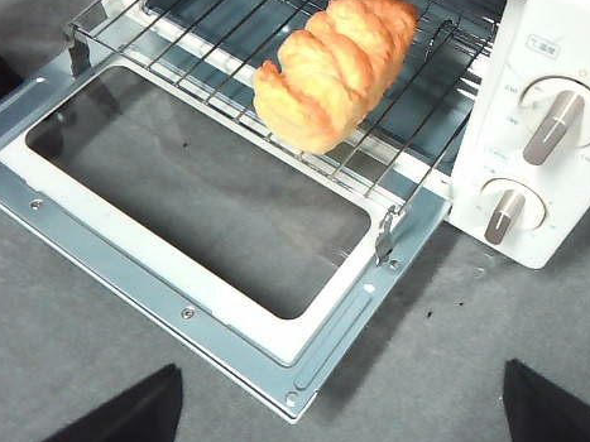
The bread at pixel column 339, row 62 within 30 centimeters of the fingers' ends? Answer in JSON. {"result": true}
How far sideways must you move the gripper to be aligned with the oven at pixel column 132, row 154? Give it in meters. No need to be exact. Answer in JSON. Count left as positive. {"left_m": 0.15}
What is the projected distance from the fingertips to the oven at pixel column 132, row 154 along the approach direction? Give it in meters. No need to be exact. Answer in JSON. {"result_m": 0.31}
